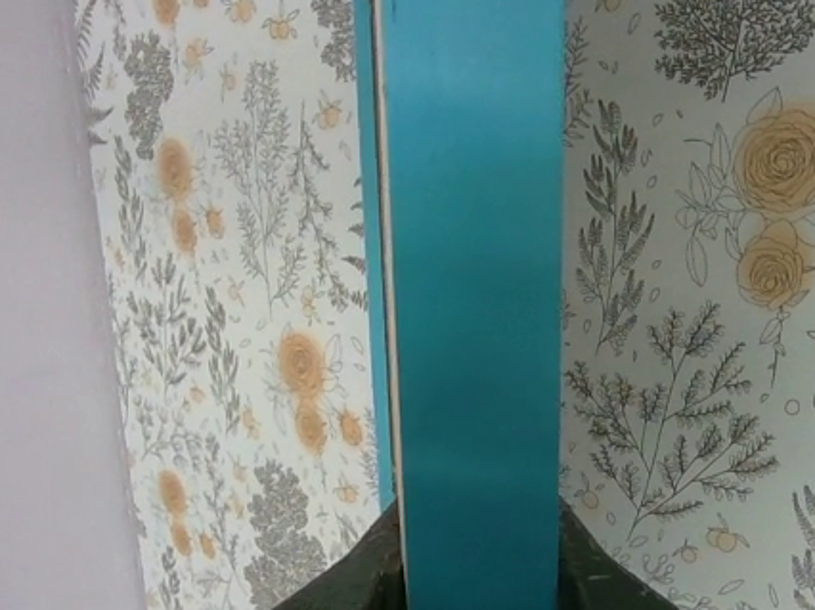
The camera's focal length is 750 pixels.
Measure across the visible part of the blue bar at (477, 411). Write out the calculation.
Actual span: about 2.0 cm
Endpoints: (398, 411), (557, 411)
Span in pixels = 557 - 398 = 159 px
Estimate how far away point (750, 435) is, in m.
0.316
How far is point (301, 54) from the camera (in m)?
0.420
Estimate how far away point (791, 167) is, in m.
0.283
